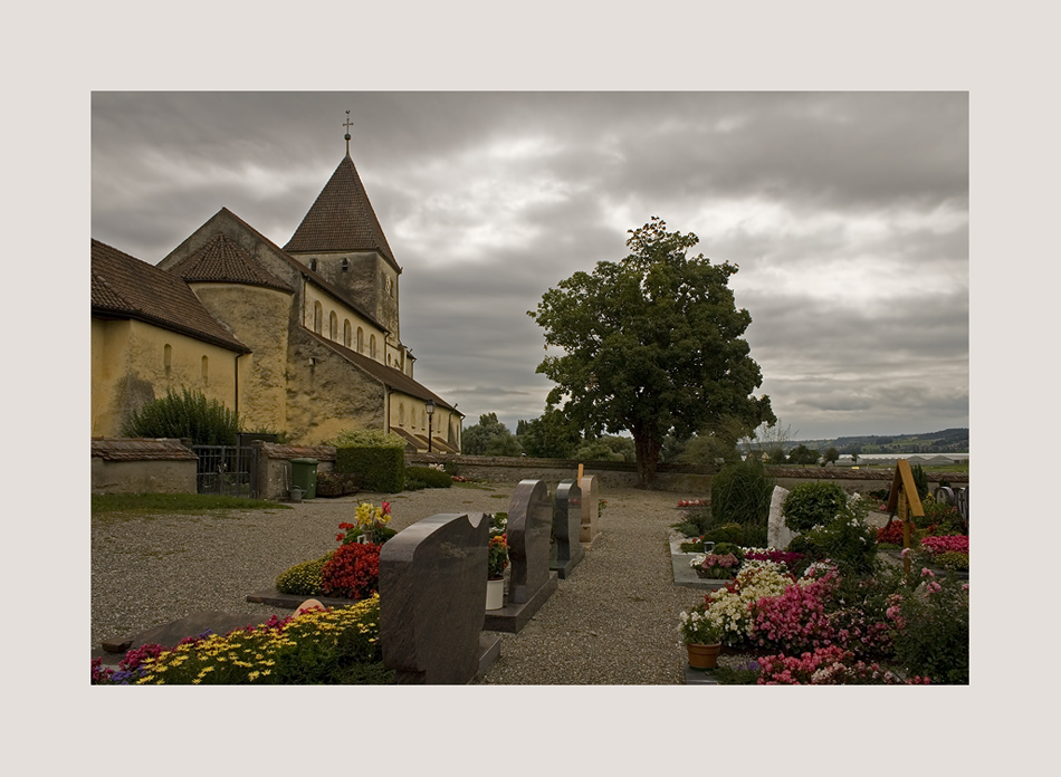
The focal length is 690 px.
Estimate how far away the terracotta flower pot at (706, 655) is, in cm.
535.9
